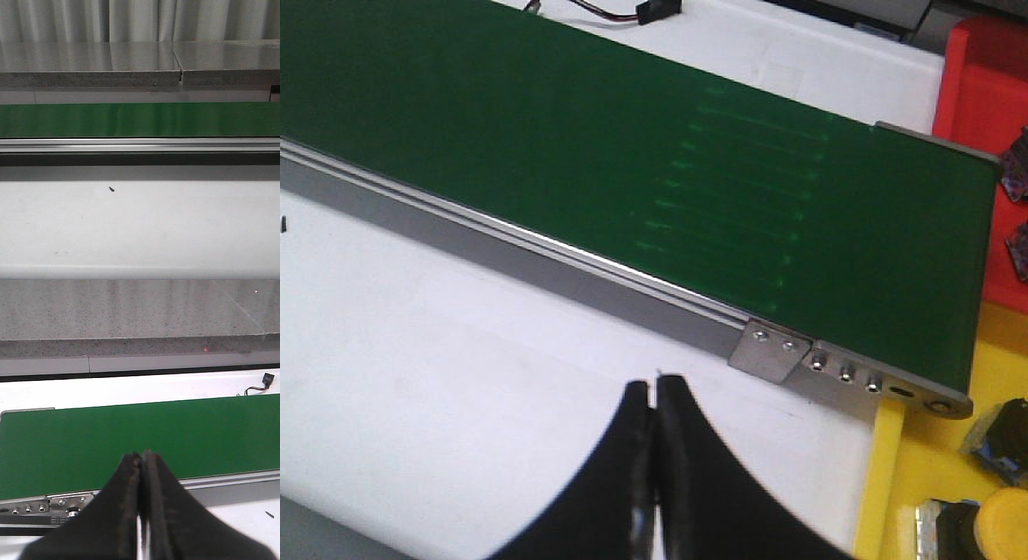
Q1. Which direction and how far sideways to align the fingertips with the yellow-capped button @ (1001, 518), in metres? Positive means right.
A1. 0.15

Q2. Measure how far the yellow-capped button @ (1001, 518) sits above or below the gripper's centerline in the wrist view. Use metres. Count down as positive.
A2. 0.12

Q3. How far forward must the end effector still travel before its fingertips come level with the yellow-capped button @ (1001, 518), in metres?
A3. 0.10

